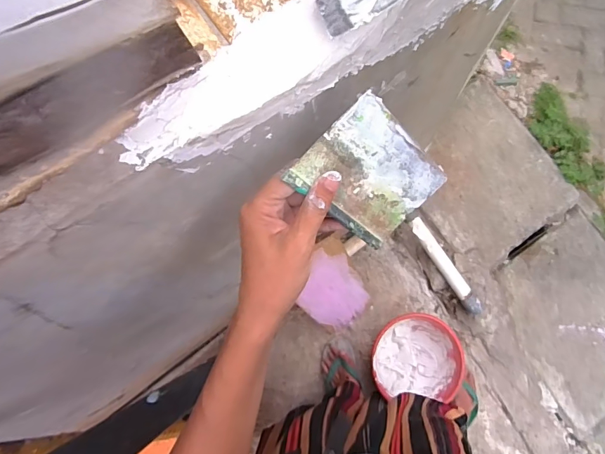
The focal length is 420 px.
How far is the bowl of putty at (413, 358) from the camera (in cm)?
119.2
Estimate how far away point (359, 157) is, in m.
0.323
